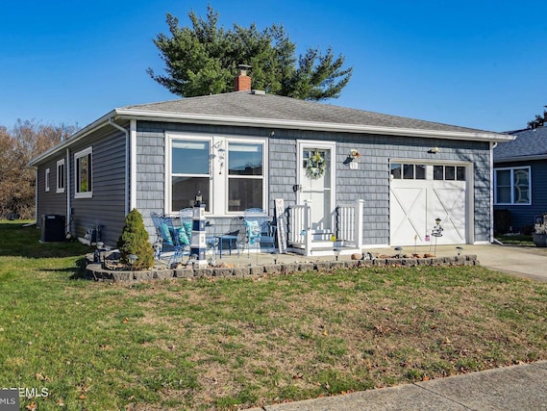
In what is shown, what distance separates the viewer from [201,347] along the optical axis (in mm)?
4465

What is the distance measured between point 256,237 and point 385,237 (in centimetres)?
358

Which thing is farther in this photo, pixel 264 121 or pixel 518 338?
pixel 264 121

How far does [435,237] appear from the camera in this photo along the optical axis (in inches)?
465

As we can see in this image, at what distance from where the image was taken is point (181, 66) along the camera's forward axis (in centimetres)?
2537

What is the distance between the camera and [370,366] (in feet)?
13.9

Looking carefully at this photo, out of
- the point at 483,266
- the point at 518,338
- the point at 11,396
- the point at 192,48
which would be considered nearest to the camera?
the point at 11,396

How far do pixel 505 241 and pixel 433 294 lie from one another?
9195 millimetres

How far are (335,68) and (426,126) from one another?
17.9 metres

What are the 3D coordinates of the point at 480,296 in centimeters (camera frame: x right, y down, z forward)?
(285, 126, 690)

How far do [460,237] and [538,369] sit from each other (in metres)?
9.30

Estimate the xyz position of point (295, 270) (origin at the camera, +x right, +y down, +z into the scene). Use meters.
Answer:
(0.37, 1.10, 8.33)

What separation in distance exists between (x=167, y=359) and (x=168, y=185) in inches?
239

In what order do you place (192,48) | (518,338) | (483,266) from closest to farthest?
(518,338)
(483,266)
(192,48)

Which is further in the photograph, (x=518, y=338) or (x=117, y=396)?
(x=518, y=338)

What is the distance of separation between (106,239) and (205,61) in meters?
15.4

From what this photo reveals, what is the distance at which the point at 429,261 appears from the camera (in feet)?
30.4

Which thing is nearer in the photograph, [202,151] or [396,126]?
[202,151]

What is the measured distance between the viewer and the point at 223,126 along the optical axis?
10.3m

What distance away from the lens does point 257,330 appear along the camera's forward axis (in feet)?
16.5

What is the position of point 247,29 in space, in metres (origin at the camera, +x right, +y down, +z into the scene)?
(-1.43, -9.64, 27.10)

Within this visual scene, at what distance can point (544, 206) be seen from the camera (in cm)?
1716

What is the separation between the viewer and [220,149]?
10.3 meters
